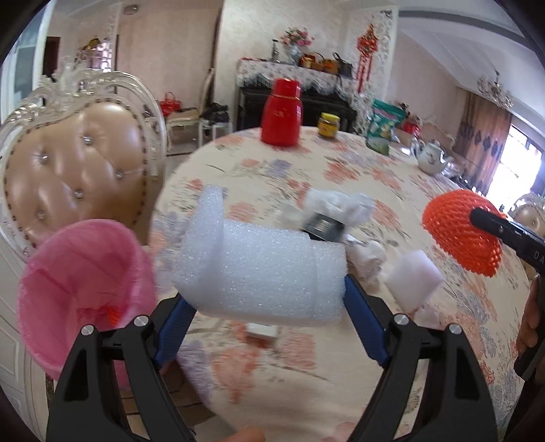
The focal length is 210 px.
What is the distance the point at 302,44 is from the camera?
73.10 inches

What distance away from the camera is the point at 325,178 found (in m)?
0.52

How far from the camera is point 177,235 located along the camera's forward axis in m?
0.30

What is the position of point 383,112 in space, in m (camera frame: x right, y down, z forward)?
(0.513, -0.511, 0.760)

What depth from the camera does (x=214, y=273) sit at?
9.1 centimetres

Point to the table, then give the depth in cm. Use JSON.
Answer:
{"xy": [306, 374], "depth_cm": 17.2}

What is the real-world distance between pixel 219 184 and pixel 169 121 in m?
2.48

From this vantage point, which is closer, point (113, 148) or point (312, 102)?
point (113, 148)

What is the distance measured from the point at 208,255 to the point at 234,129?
2628 mm

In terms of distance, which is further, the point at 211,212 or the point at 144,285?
the point at 144,285

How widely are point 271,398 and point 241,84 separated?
8.208 feet

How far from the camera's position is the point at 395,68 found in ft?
8.24

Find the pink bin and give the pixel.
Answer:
(78, 285)

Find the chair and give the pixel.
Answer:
(78, 163)

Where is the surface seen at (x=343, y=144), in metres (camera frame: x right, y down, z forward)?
(0.309, -0.341, 0.822)

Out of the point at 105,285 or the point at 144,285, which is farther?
the point at 105,285

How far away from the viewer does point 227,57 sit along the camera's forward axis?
1936mm

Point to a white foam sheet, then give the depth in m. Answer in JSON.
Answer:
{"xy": [259, 272], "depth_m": 0.099}

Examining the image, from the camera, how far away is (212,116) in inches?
82.12

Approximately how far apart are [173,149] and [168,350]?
3055 mm

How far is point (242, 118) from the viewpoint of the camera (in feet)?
7.00
